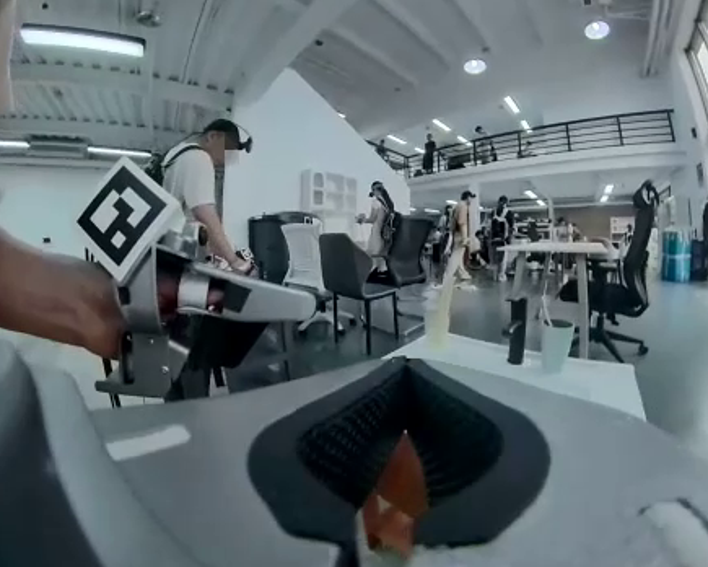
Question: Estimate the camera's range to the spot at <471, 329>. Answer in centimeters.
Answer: 195.2

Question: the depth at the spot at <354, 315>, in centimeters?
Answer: 243.0

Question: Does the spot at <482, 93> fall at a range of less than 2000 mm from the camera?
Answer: Nope.

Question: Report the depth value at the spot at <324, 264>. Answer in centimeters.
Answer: 166.9

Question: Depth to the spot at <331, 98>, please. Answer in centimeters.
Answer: 672.1

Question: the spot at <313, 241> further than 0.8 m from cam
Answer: Yep.

